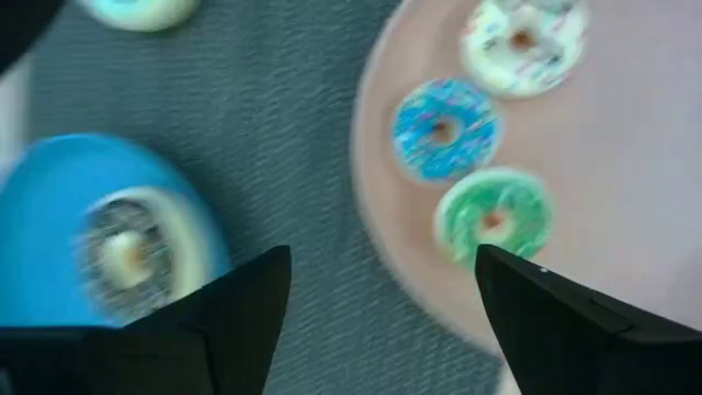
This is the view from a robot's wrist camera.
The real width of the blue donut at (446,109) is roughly 4.0 cm.
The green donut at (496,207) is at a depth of 13.3 cm.
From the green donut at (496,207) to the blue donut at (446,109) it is 4.2 cm.
